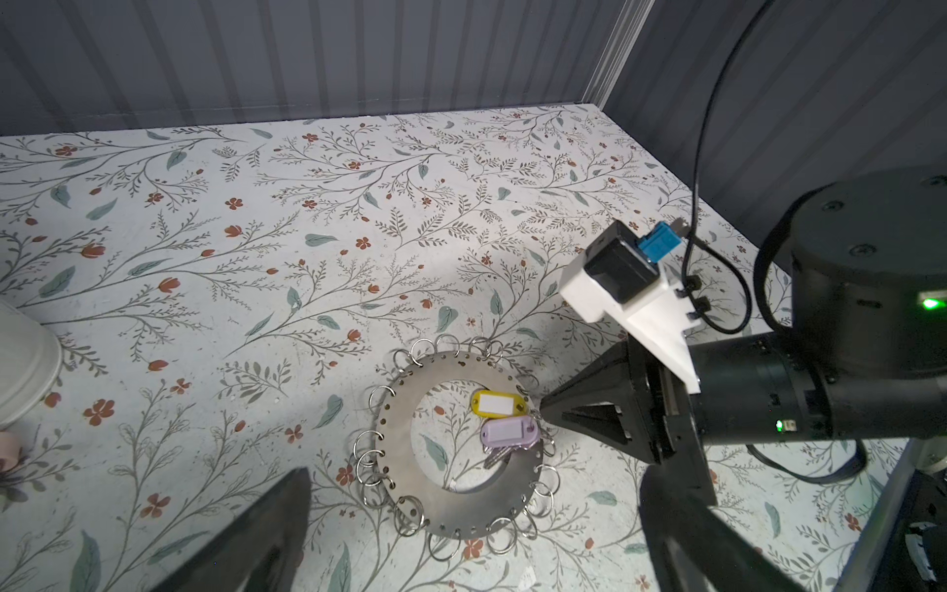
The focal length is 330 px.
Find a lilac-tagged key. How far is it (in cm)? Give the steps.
Position in the image: (511, 432)
Endpoints: (481, 432), (539, 431)
Span in pixels = sqrt((539 - 481)**2 + (432 - 431)**2) = 58 px
True span ~ 4.9 cm
Distance = focal length * true span / span in pixels = 330 * 4.9 / 58 = 27.9 cm
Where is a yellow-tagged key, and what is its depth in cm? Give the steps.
Position in the image: (491, 403)
Endpoints: (471, 402), (527, 409)
Span in pixels = sqrt((527 - 471)**2 + (409 - 402)**2) = 56 px
True span ~ 5.1 cm
Distance = focal length * true span / span in pixels = 330 * 5.1 / 56 = 30.1 cm
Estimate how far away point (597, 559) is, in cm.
25.2
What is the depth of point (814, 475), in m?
0.337
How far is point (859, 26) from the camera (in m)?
0.443
